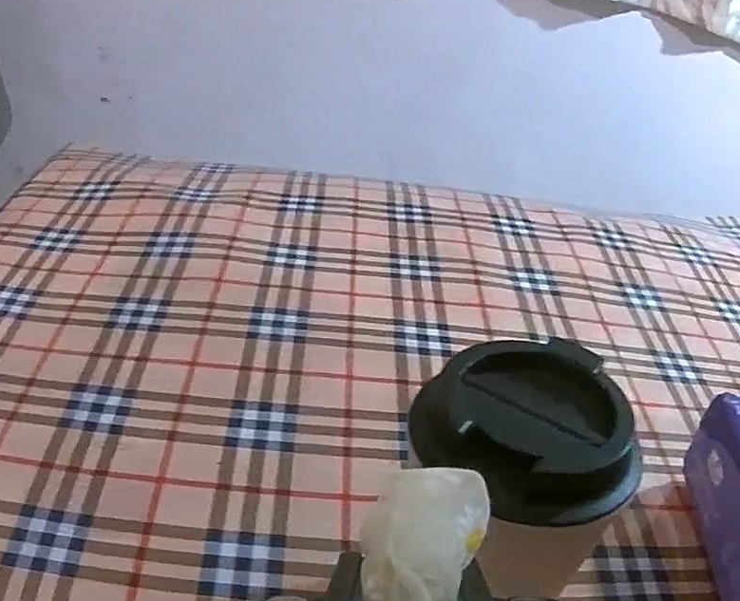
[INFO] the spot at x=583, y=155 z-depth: 1.15 m.
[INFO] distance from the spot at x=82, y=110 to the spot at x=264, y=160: 0.33 m.
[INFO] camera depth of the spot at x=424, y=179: 1.19 m.
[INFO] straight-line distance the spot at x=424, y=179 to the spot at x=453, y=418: 0.98 m.
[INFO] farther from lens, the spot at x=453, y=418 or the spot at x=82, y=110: The spot at x=82, y=110.
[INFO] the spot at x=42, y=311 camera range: 0.47 m.
